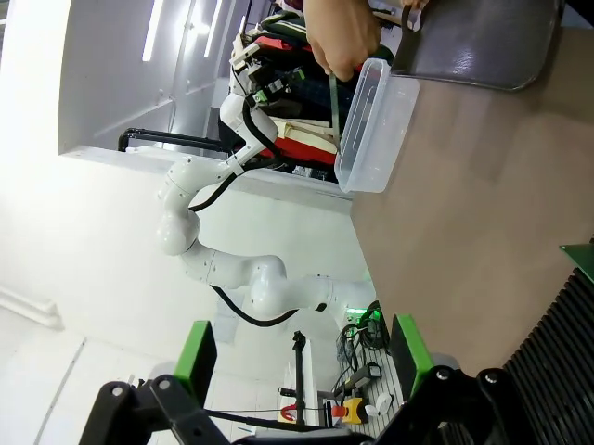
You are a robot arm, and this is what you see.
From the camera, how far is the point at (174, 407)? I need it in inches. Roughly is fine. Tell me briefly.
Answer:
The point at (174, 407) has a depth from the camera of 3 inches.
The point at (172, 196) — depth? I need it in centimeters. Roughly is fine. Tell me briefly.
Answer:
The point at (172, 196) sits 90 centimeters from the camera.
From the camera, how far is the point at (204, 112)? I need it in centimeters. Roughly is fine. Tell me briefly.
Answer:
The camera sees the point at (204, 112) at a depth of 601 centimeters.
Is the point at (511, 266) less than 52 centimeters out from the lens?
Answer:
Yes
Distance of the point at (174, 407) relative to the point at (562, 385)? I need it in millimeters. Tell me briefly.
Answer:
The straight-line distance between the point at (562, 385) and the point at (174, 407) is 306 millimeters.
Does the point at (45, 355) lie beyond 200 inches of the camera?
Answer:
No
